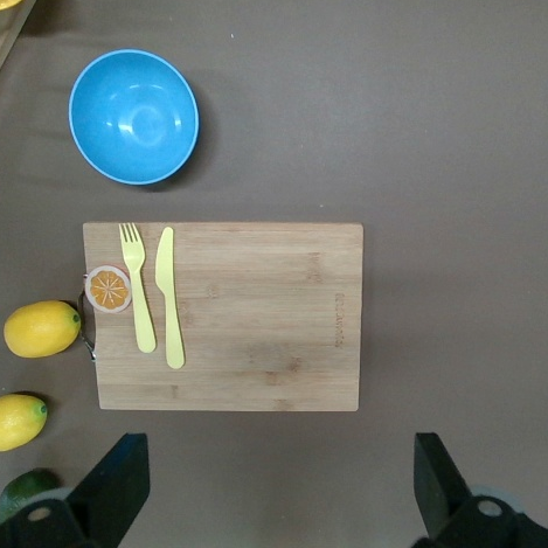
The real width of the blue bowl near column 132, row 104 is roughly thirteen centimetres.
The orange near column 105, row 285 lies at roughly fifty-four centimetres from the camera.
The orange near column 105, row 285 has a width of five centimetres.
The camera is separated from the blue bowl near column 132, row 104 by fifty centimetres.
The breadth of the cutting board near column 269, row 291 is about thirty-two centimetres.
The z-distance from the camera to the cutting board near column 269, row 291 is fifty-four centimetres.
